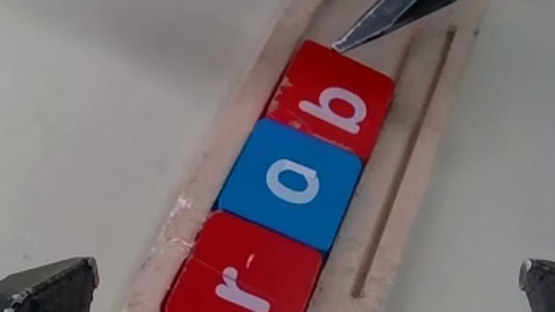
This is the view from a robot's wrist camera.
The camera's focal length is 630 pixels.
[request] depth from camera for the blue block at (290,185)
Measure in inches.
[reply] 6.5 in
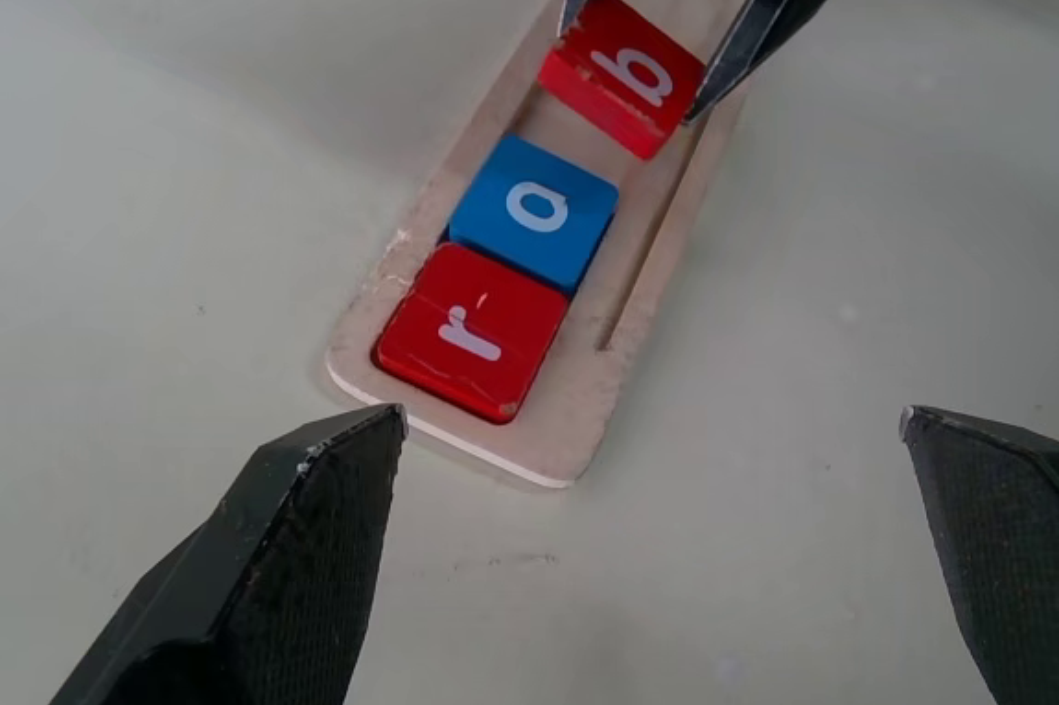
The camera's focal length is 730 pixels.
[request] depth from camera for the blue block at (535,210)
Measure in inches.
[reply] 6.6 in
